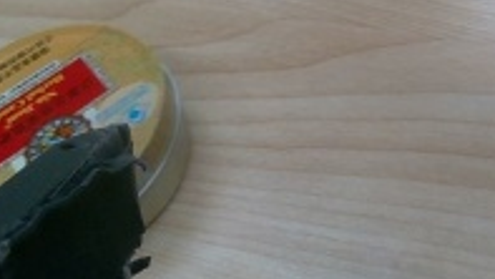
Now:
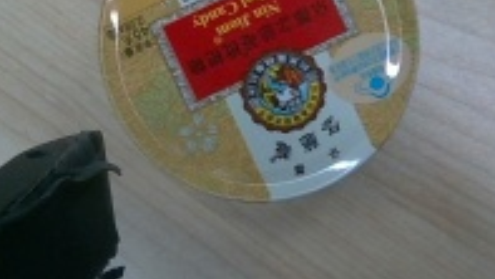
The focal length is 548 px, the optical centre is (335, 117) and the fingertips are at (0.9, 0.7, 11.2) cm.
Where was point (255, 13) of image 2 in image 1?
[37, 101]
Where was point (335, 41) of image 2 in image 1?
[99, 99]
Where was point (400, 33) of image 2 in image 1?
[149, 79]
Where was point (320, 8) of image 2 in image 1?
[86, 83]
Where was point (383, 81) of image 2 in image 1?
[139, 112]
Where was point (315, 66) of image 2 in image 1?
[84, 119]
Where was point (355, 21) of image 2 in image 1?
[114, 82]
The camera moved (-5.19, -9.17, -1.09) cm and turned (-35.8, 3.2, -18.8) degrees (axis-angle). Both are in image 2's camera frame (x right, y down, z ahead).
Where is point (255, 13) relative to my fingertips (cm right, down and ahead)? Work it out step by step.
Same point in image 1: (37, 101)
Lens distortion: small
Corrected for the turn = (37, 101) rotated by (35.8, -3.2, 18.8) degrees = (-17, -467)
Parallax in y = -467 − 13 = -480 px
Pixels from centre = -467 − 117 = -584 px
Depth = (focal length × move down − pixels from centre × move ahead) ÷ parallax = (548 × (-9.17) − (-584) × (-1.09)) ÷ (-480) = (-5025.16 − 636.56) ÷ (-480) = -5661.72 ÷ (-480) = 11.8 cm
Right of the camera = (x − centre x) × depth ÷ focal length = (255 − 335) × 11.8 ÷ 548 = -1.7 cm
Down from the camera = (y − centre y) × depth ÷ focal length = (13 − 117) × 11.8 ÷ 548 = -2.2 cm
Offset = (right, down, depth) − fingertips = (-1.7, -2.2, 11.8) − (0.9, 0.7, 11.2) = (-2.6, -2.9, 0.6) cm
Between the fingers? no
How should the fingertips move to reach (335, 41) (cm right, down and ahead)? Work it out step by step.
Same point in image 1: (99, 99)
Lens distortion: small
Corrected for the turn = (99, 99) rotated by (35.8, -3.2, 18.8) degrees = (71, -432)
Parallax in y = -432 − 41 = -473 px
Pixels from centre = -432 − 117 = -549 px
Depth = (focal length × move down − pixels from centre × move ahead) ÷ parallax = (548 × (-9.17) − (-549) × (-1.09)) ÷ (-473) = (-5025.16 − 598.41) ÷ (-473) = -5623.57 ÷ (-473) = 11.9 cm
Right of the camera = (x − centre x) × depth ÷ focal length = (335 − 335) × 11.9 ÷ 548 = 0.0 cm
Down from the camera = (y − centre y) × depth ÷ focal length = (41 − 117) × 11.9 ÷ 548 = -1.7 cm
Offset = (right, down, depth) − fingertips = (0.0, -1.7, 11.9) − (0.9, 0.7, 11.2) = (-0.9, -2.4, 0.7) cm
Between the fingers? no
